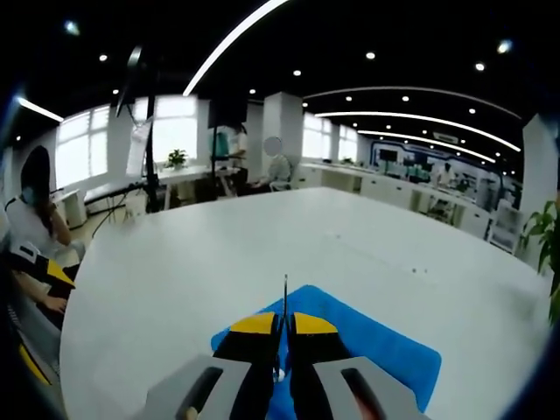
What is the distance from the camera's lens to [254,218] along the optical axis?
0.527 m

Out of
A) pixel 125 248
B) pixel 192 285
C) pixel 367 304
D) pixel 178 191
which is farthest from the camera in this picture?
pixel 178 191

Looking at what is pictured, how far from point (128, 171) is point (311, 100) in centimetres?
513.0

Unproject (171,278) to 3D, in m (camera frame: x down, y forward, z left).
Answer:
(0.086, 0.253, 0.179)

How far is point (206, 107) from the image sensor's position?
11.820ft

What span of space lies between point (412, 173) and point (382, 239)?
5275mm

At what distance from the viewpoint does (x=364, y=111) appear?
396.0cm

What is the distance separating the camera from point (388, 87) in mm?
2401

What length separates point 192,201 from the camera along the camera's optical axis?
8.484ft

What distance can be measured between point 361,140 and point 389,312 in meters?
6.633

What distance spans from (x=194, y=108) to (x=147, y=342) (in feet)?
15.820

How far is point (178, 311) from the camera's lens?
19.5 centimetres

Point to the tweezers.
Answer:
(284,298)

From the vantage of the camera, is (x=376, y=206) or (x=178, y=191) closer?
(x=376, y=206)

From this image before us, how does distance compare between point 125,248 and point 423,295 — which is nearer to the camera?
point 423,295

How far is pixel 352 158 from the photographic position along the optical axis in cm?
550.7

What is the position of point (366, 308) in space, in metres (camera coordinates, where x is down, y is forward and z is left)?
(0.114, 0.218, -0.116)

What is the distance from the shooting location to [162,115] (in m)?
3.001
